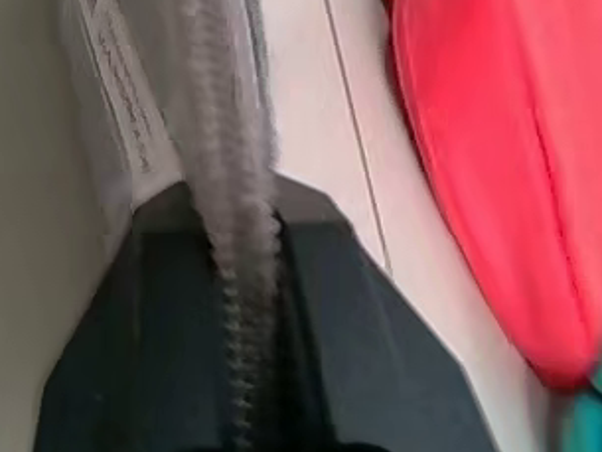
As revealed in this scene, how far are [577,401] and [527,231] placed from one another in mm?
70

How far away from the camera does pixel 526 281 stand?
13.57 inches

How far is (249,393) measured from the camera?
6.7 cm

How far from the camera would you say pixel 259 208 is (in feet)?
0.23

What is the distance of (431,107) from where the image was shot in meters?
0.33

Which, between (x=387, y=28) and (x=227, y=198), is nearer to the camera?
(x=227, y=198)

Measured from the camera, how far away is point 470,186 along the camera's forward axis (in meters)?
0.34

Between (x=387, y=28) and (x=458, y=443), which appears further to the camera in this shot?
(x=387, y=28)

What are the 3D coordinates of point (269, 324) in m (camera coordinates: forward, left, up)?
(0.068, 0.003, -0.008)

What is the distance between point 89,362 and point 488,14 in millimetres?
293

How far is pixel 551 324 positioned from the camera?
346 millimetres

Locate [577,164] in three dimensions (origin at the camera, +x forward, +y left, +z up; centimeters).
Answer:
(37.5, -12.5, 2.9)

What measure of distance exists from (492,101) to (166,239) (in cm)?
27.8

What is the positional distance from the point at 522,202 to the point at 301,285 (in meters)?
0.28

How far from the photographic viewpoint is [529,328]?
0.35 m

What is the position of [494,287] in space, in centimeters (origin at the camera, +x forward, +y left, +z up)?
(35.0, -8.0, -2.5)

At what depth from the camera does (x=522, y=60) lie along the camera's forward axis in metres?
0.33

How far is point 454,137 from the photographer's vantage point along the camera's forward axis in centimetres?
33.2

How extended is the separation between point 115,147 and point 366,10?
0.26 metres

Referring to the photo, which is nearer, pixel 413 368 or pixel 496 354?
pixel 413 368

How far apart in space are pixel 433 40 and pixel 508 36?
1.20 inches
